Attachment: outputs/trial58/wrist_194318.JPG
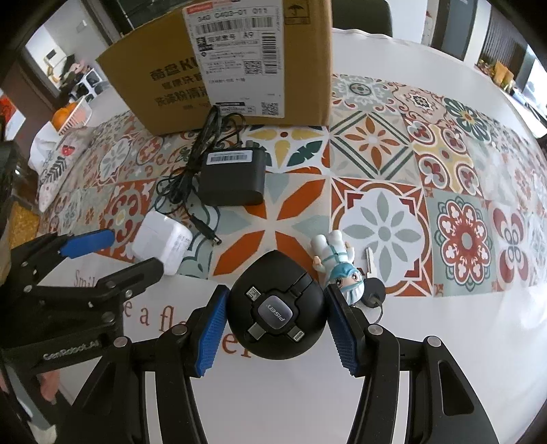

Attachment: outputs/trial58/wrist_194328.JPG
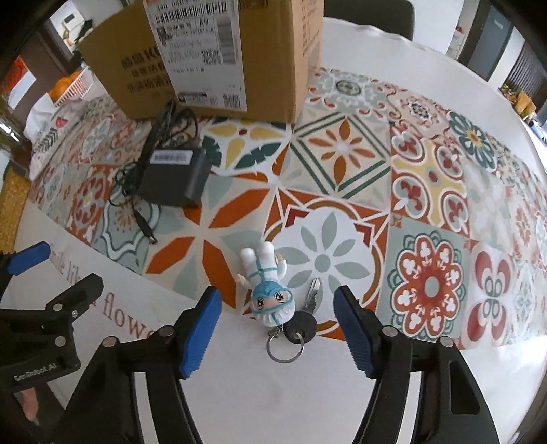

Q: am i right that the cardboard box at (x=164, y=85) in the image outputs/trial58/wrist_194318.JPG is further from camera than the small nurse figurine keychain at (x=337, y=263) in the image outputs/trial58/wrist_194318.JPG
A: yep
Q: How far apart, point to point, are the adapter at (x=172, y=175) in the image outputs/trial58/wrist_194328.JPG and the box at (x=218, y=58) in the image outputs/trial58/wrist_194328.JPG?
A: 96 mm
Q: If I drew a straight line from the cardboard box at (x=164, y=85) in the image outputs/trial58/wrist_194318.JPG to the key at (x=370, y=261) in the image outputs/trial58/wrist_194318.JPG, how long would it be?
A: 251 mm
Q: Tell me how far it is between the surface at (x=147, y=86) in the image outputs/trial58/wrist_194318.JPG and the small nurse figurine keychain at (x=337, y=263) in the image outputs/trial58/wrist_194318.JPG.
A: 246 mm
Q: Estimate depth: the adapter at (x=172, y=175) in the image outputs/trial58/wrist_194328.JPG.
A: 138 mm
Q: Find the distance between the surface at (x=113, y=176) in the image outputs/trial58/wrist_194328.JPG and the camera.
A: 185 mm
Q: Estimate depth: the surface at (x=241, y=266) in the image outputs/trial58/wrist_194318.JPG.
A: 162 mm
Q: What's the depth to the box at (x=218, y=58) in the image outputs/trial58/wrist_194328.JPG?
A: 107 mm
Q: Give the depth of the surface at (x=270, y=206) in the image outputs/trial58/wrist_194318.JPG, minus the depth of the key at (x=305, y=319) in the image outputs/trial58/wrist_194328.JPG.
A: 46 mm
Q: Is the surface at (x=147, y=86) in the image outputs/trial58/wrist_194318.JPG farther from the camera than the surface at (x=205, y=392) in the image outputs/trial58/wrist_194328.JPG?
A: yep
